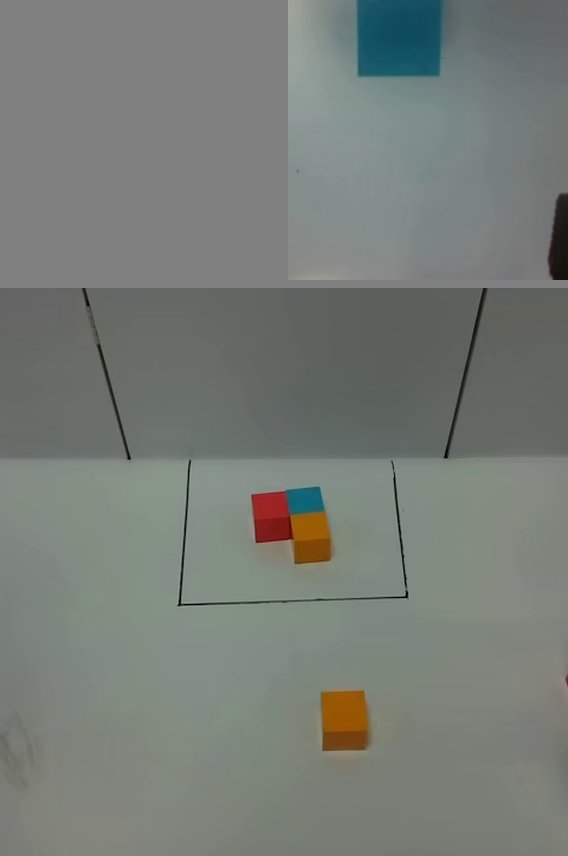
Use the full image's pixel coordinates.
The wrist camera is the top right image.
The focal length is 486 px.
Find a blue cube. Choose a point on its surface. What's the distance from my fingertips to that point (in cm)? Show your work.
Where the fingertips would meet: at (378, 225), depth ≈ 12.0 cm
Blue cube: at (400, 30), depth ≈ 23.0 cm
Forward = object depth - fingertip depth = 23.0 - 12.0 = 11.0 cm
Right of the fingertips ≈ 1.4 cm
Down from the fingertips ≈ -6.4 cm
Total distance = √(forward² + right² + down²) = √(11.0² + 1.4² + (-6.4)²) = 12.8 cm
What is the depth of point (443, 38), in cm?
27.0
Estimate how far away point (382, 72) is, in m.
0.237
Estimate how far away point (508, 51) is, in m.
0.270
